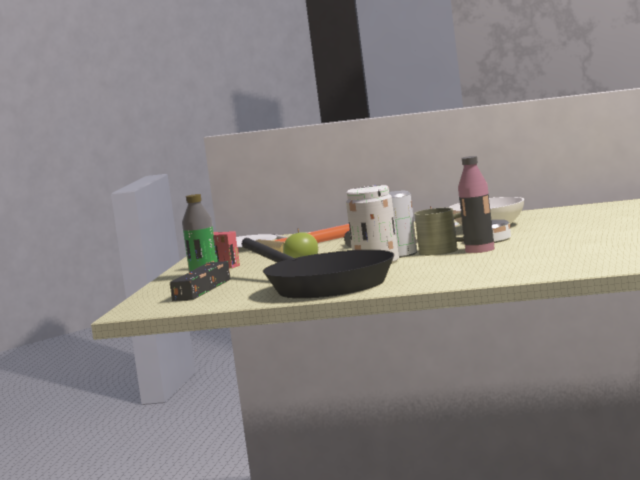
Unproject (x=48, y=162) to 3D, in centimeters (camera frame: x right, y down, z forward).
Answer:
(-105.6, -30.1, 719.4)

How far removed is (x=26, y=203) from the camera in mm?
7133

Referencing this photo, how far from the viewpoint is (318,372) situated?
4.257 meters

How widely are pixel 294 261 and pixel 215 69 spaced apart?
4.393 m

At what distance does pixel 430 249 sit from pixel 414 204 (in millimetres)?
631

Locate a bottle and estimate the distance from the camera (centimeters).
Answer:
(475, 208), 347.5 centimeters

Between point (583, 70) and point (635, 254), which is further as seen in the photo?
point (583, 70)

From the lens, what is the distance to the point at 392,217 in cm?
348.9

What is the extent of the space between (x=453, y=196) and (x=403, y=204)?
0.614 meters

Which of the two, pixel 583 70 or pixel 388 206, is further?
pixel 583 70

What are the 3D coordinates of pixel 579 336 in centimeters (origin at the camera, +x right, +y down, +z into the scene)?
(58.0, 21.6, 413.4)

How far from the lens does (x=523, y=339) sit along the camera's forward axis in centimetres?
415.8

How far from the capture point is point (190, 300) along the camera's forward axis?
3.377 metres

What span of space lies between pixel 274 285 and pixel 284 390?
3.370ft

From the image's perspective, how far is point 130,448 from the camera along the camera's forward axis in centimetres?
532.8

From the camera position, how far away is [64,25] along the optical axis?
722.7cm

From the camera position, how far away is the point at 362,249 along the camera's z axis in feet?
11.222

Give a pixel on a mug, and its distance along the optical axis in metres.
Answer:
(436, 231), 3.519 metres

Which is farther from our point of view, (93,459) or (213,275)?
(93,459)
